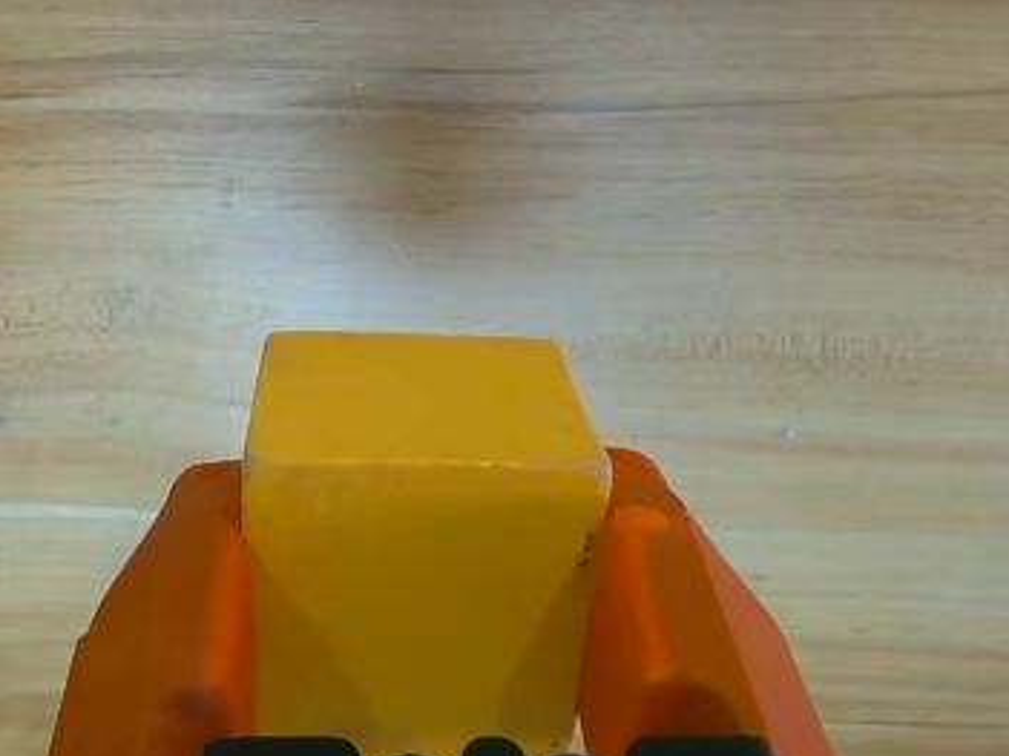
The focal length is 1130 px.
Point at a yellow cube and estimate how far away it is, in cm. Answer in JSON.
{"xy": [426, 475], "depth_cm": 12.1}
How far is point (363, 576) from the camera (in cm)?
12.7
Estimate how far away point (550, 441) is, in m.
0.13
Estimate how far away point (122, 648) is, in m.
0.11
